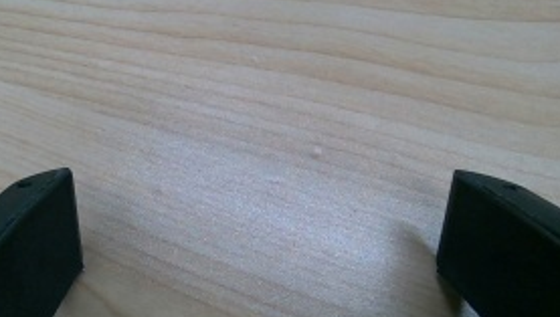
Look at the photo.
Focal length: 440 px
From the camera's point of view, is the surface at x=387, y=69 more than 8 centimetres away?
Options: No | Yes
Yes
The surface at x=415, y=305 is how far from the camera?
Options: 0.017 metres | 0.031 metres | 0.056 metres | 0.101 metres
0.101 metres
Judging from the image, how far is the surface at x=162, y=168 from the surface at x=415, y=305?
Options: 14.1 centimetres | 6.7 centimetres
6.7 centimetres
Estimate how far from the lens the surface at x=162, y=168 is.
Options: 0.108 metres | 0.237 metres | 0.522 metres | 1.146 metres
0.108 metres
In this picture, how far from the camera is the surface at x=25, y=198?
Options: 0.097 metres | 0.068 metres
0.068 metres
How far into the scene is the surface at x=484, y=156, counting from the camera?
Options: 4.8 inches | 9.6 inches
4.8 inches
